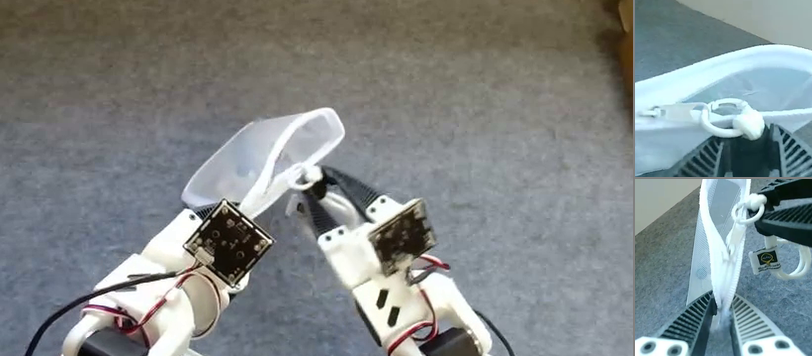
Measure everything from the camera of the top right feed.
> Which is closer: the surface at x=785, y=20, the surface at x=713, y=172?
The surface at x=713, y=172.
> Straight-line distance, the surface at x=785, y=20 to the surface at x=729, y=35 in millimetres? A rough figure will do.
116 millimeters.
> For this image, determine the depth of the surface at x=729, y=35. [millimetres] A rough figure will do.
555 millimeters.
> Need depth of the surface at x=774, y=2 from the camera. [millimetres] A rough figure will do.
502 millimeters.
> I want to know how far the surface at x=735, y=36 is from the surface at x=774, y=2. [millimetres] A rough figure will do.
101 millimeters.
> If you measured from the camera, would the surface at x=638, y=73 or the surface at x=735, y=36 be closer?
The surface at x=638, y=73.
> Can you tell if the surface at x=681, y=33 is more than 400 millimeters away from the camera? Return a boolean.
True
